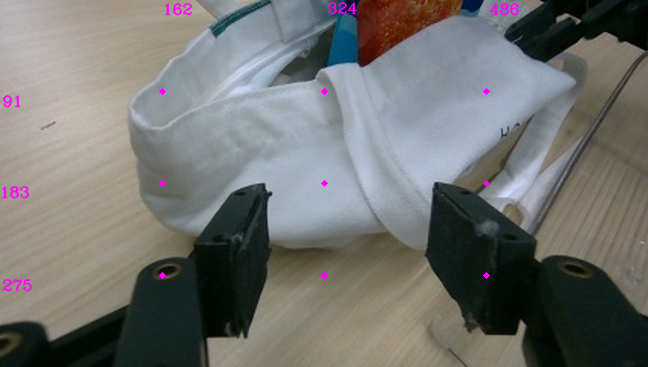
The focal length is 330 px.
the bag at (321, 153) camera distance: 17.4 cm.
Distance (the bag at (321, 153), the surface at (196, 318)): 12.7 cm.
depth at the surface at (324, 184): 16.5 cm.
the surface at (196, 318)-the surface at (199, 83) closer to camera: The surface at (196, 318).
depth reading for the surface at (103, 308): 15.3 cm.
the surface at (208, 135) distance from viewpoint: 14.4 cm.
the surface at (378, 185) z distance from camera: 15.6 cm.
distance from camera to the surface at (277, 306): 16.6 cm.
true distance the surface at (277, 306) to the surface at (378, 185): 7.8 cm.
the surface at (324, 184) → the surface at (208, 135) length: 5.9 cm.
